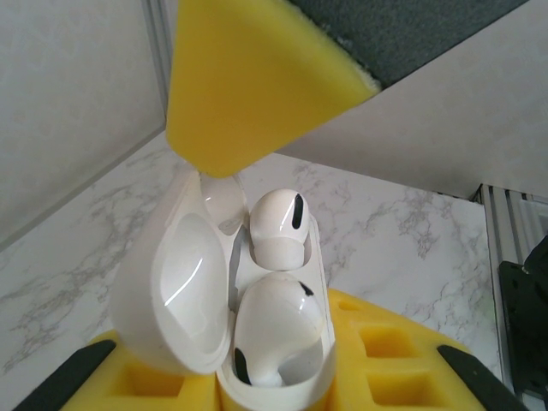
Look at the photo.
1. depth check: the spot at (518,220) beyond the charging case at (175,290)? Reply YES or NO.
YES.
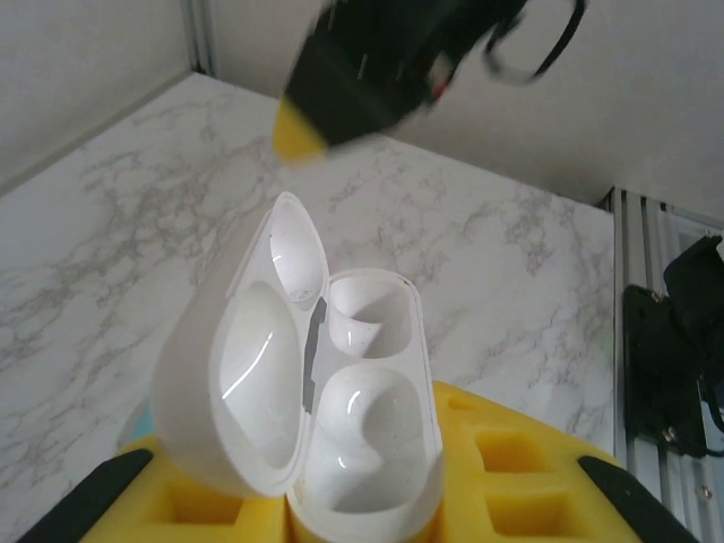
2. depth check: the spot at (335,438) beyond the spot at (647,404)? Reply YES or NO.
NO.
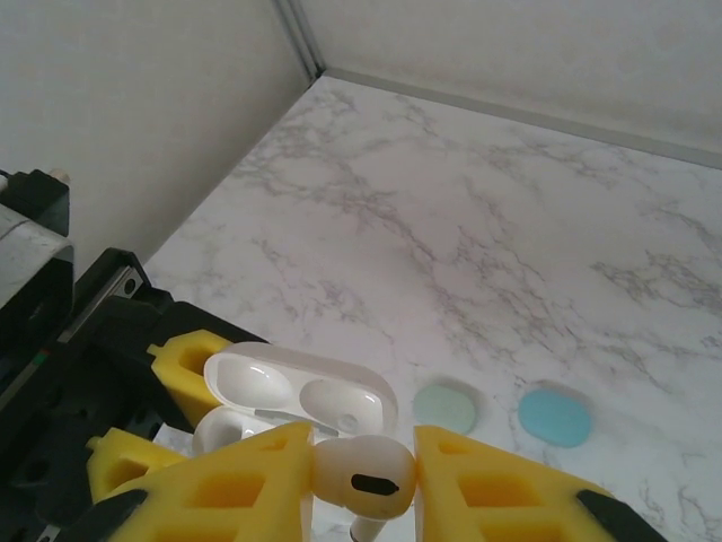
3. depth check: the spot at (248,366) beyond the white stemmed wireless earbud at (361,474)? Reply YES or NO.
YES.
